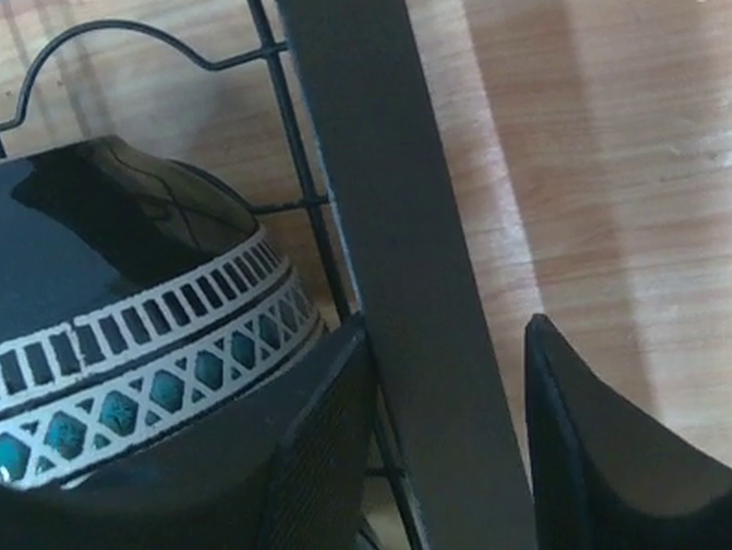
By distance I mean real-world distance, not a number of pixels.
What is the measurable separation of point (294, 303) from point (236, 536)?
99 mm

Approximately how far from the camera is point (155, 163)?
6.79 inches

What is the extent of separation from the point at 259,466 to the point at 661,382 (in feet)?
0.451

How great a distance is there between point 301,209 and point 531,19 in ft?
0.267

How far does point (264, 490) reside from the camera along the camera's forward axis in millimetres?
81

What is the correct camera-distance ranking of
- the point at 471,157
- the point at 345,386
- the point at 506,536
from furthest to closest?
1. the point at 471,157
2. the point at 506,536
3. the point at 345,386

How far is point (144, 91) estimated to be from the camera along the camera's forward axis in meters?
0.230

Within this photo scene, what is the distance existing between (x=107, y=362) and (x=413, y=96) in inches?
3.01

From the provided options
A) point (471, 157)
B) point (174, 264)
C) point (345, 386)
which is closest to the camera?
point (345, 386)

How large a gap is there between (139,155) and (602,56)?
0.102 meters

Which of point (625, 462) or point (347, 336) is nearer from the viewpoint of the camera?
point (625, 462)

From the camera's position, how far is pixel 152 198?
0.158 m

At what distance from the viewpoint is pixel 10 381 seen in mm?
132

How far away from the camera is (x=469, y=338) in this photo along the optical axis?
0.556 ft

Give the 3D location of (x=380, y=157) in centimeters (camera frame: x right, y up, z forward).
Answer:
(0.3, 2.1, 14.5)

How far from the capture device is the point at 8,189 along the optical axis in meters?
0.148

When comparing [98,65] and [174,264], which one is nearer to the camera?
[174,264]

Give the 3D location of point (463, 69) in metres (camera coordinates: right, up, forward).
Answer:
(0.024, 0.049, 0.187)

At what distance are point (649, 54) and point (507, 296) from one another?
6.9 cm

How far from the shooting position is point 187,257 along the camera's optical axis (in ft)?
0.497

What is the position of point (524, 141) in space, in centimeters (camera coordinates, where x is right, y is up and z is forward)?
(3.8, 3.2, 18.6)

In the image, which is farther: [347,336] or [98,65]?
[98,65]

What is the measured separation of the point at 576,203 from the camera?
0.185 meters
